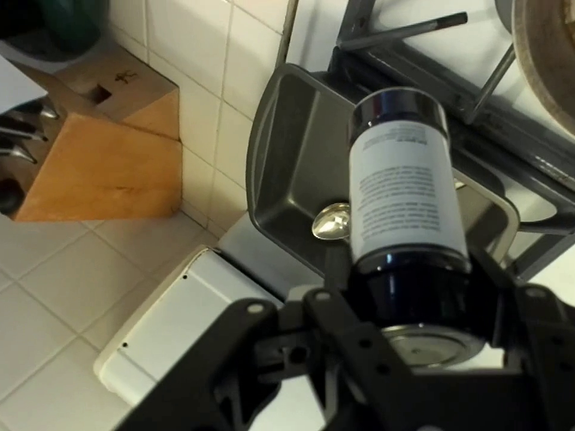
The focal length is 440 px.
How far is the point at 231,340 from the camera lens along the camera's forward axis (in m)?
0.10

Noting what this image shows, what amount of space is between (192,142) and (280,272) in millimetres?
207

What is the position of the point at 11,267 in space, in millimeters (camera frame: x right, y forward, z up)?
(-358, 610, -69)

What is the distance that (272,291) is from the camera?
20.92 inches

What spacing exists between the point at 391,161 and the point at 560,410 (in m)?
0.10

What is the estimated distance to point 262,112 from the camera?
0.38 metres

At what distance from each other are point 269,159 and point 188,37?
0.557ft

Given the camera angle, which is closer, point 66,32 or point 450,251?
point 450,251

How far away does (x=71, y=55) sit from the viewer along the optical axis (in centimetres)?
52.6

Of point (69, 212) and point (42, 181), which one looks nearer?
point (42, 181)

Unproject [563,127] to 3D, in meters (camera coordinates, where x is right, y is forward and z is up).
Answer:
(0.151, 0.228, 0.048)

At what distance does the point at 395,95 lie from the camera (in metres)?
0.17

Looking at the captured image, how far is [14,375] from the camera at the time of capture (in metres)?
0.54

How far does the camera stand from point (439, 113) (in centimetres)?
17.8

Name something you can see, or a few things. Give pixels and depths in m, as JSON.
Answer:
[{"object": "white printed label", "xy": [405, 186], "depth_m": 0.148}]

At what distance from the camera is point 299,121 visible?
41.2cm

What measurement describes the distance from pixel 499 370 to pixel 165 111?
0.51 meters

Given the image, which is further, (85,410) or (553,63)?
(85,410)
